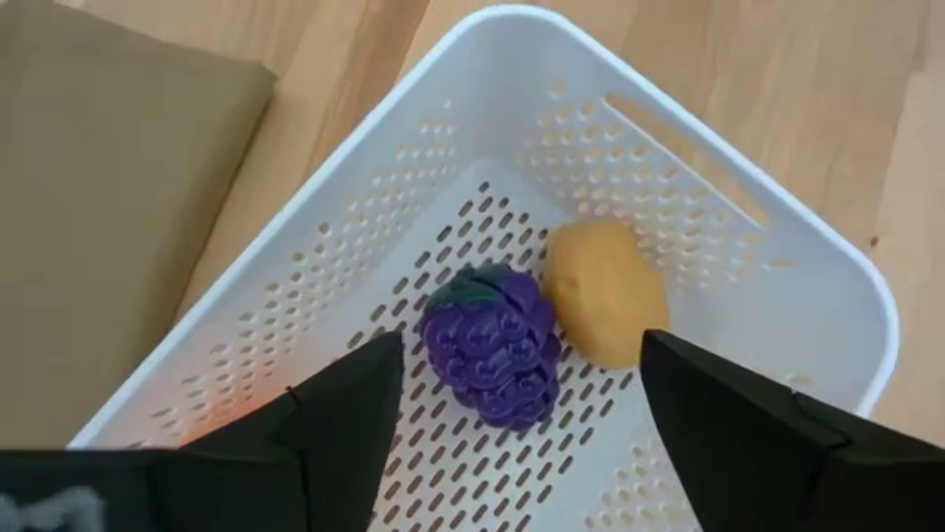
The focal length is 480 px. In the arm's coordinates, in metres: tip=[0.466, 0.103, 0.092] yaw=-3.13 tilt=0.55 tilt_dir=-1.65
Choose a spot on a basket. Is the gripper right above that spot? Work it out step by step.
Basket: pixel (493, 154)
Going straight down, the gripper lands at: (498, 351)
Error right in the picture ≈ 0.002 m
Error up in the picture ≈ 0.082 m
Picture right, in the arm's axes = (cos(yaw), sin(yaw)) = (cos(-3.13), sin(-3.13)) = (-1.000, -0.012)
Picture up, in the arm's axes = (-sin(yaw), cos(yaw)) = (0.012, -1.000)
Move = error right * picture right + error up * picture up = 0.002 * (-1.000, -0.012) + 0.082 * (0.012, -1.000) = (-0.001, -0.082) m
Target = tip + move = (0.466, 0.103) + (-0.001, -0.082) = (0.465, 0.021) m
Length of the move = sqrt((-0.001)^2 + (-0.082)^2) = 0.082 m
Lined up (within 0.02 m)? 0.082 >= 0.02, so no
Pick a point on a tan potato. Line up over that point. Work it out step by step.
Tan potato: pixel (601, 280)
Going straight down, the gripper lands at: (498, 351)
Error right in the picture ≈ 0.036 m
Error up in the picture ≈ 0.025 m
Picture right, in the arm's axes = (cos(yaw), sin(yaw)) = (cos(-3.13), sin(-3.13)) = (-1.000, -0.012)
Picture up, in the arm's axes = (-sin(yaw), cos(yaw)) = (0.012, -1.000)
Move = error right * picture right + error up * picture up = 0.036 * (-1.000, -0.012) + 0.025 * (0.012, -1.000) = (-0.036, -0.025) m
Target = tip + move = (0.466, 0.103) + (-0.036, -0.025) = (0.430, 0.078) m
Length of the move = sqrt((-0.036)^2 + (-0.025)^2) = 0.044 m
Lined up before the move (within 0.02 m)? 0.044 >= 0.02, so no
